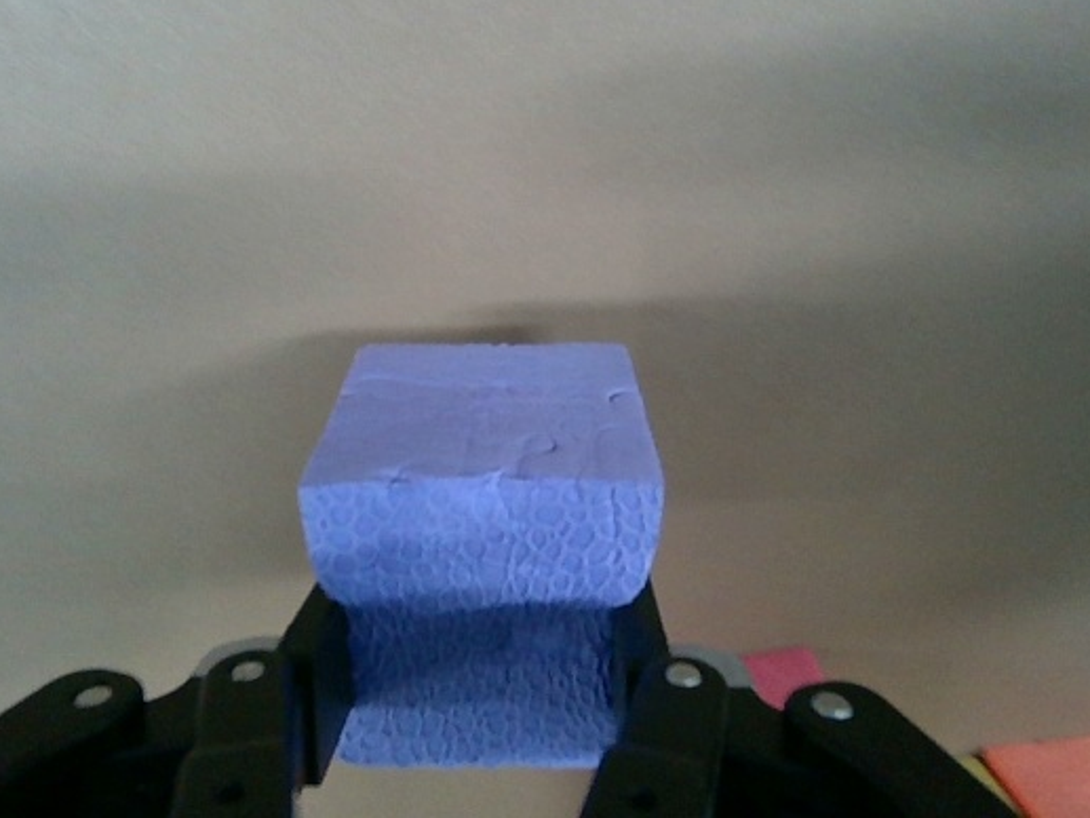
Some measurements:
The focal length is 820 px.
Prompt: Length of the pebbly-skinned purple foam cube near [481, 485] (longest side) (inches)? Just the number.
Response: 3.2

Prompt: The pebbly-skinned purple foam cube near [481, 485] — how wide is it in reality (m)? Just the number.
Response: 0.055

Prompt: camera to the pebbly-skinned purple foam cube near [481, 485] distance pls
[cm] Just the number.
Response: 12.9

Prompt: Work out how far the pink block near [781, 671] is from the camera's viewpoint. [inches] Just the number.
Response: 10.5

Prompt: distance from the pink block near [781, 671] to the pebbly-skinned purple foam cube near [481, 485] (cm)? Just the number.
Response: 18.7

